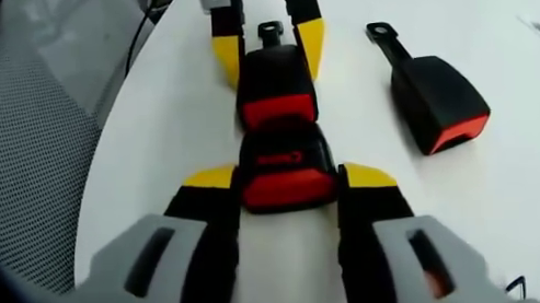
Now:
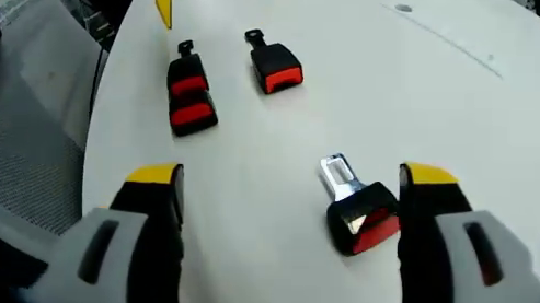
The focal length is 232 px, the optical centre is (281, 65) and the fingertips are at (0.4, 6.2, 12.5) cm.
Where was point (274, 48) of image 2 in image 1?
[431, 67]
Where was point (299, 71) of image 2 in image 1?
[484, 121]
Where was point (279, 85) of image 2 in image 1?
[448, 143]
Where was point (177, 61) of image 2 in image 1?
[257, 55]
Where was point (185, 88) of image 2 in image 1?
[278, 112]
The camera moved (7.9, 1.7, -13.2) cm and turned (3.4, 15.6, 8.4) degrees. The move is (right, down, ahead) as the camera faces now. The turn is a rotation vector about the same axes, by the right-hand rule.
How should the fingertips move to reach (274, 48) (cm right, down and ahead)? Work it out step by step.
Match in image 1: (431, 67)
Lens distortion: too large to triangulate
Depth ≈ 29.1 cm
Right of the camera = (x - centre x) × depth / focal length = (274 - 281) × 29.1 / 232 = -0.9 cm
Down from the camera = (y - centre y) × depth / focal length = (48 - 65) × 29.1 / 232 = -2.1 cm
From the fingertips = (right, down, depth) - fingertips = (-0.9, -2.1, 29.1) - (0.4, 6.2, 12.5) = (-1.3, -8.3, 16.6) cm
Between the fingers? no
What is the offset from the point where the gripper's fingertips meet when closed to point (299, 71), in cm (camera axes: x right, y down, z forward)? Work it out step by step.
Match in image 1: (484, 121)
Lens distortion: too large to triangulate
Depth ≈ 26.1 cm
Right of the camera = (x - centre x) × depth / focal length = (299 - 281) × 26.1 / 232 = 2.0 cm
Down from the camera = (y - centre y) × depth / focal length = (71 - 65) × 26.1 / 232 = 0.7 cm
From the fingertips = (right, down, depth) - fingertips = (2.0, 0.7, 26.1) - (0.4, 6.2, 12.5) = (1.6, -5.5, 13.6) cm
Between the fingers? no
